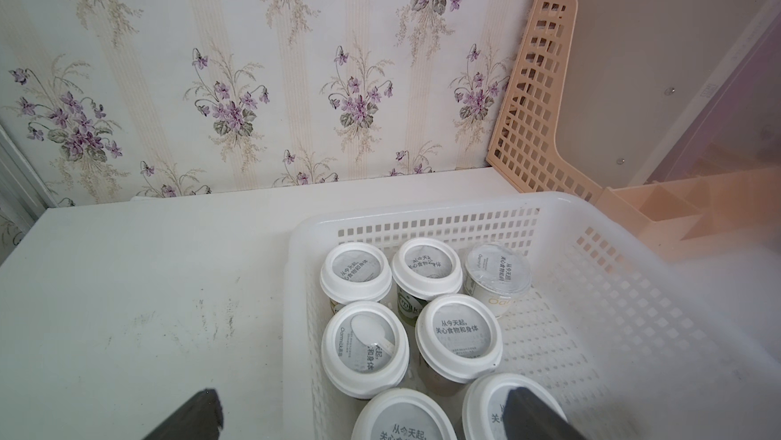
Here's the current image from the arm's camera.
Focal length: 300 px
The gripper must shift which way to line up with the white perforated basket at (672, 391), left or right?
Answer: right
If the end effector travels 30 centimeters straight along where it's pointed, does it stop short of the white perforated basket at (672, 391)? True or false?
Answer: False.
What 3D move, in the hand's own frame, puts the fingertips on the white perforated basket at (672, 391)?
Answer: 27.6 centimeters to the right; 15.0 centimeters down; 11.5 centimeters forward.
